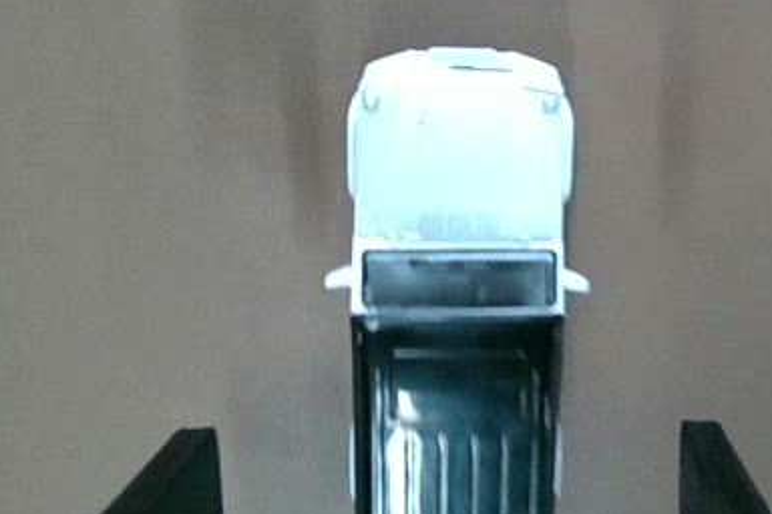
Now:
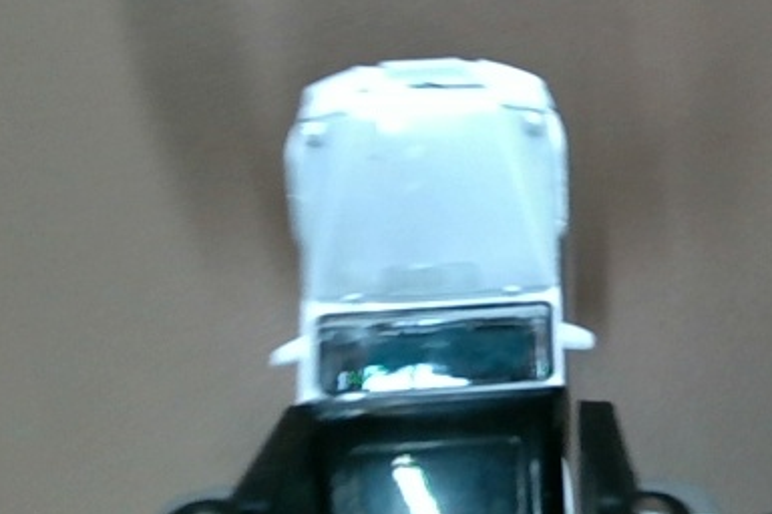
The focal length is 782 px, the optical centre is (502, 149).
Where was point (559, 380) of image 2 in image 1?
moved
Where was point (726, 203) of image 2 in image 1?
out of view
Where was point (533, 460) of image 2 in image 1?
moved
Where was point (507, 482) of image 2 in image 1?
moved
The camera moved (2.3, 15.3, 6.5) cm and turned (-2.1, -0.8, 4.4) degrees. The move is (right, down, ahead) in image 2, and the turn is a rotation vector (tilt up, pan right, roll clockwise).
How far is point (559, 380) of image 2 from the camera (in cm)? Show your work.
Match in image 1: it moved, so can't triangulate
Estimated depth ≈ 13.8 cm
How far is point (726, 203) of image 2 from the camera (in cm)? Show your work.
Match in image 1: out of view, so can't triangulate
Estimated depth ≈ 17.7 cm
